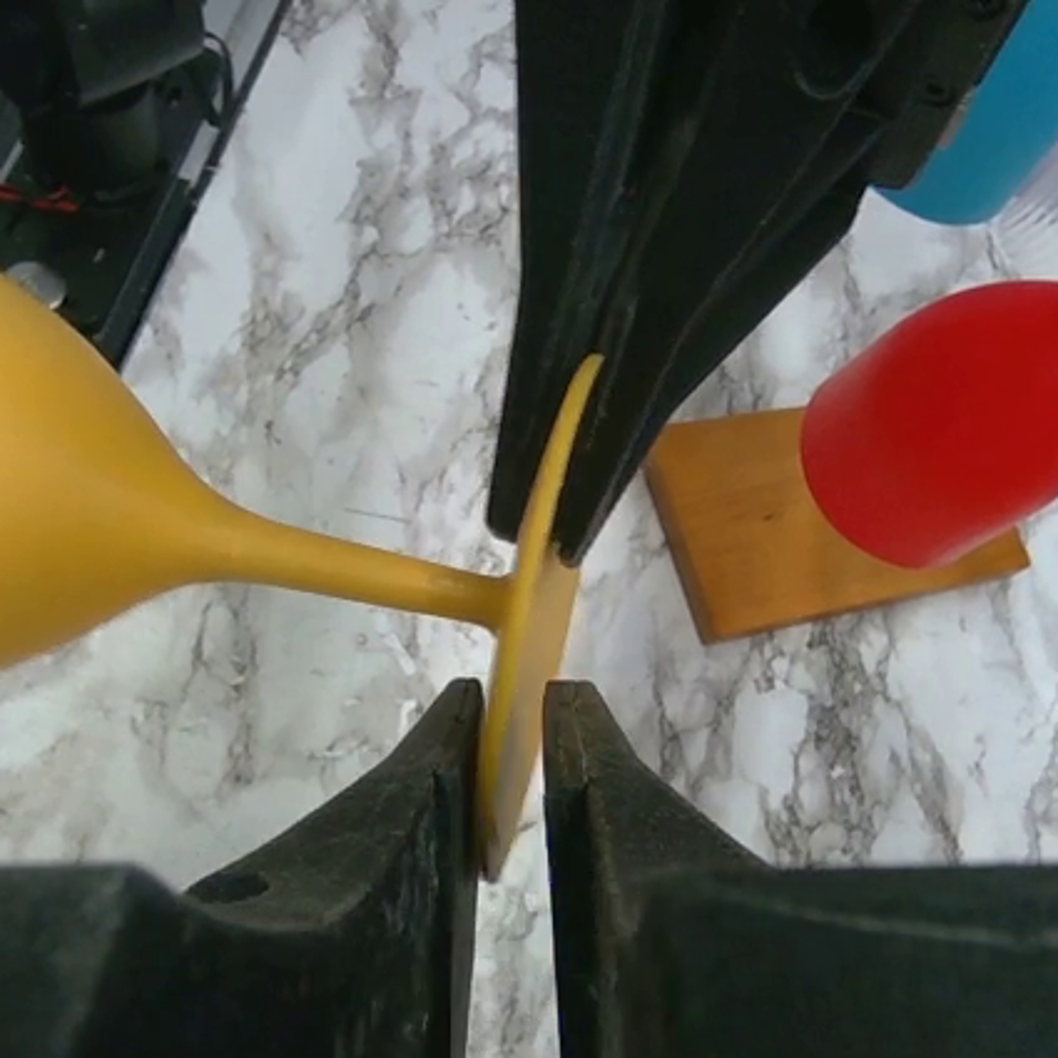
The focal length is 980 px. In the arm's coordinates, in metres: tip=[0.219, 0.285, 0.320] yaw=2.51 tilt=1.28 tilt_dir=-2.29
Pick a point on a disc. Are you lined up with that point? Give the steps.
Disc: pixel (543, 586)
Going straight down, the gripper lands at: (517, 697)
Gap right in the image ≈ 0.001 m
Gap up in the image ≈ 0.013 m
Image right, in the arm's axes = (cos(yaw), sin(yaw)) = (cos(2.51), sin(2.51)) = (-0.807, 0.590)
Image up, in the arm's axes = (-sin(yaw), cos(yaw)) = (-0.590, -0.807)
Move = gap right × image right + gap up × image up = 0.001 × (-0.807, 0.590) + 0.013 × (-0.590, -0.807) = (-0.008, -0.010) m
Goal = tip + move = (0.219, 0.285) + (-0.008, -0.010) = (0.211, 0.275) m
Length of the move = √((-0.008)² + (-0.010)²) = 0.013 m
Lined up (within 0.02 m)? 0.013 < 0.02, so yes
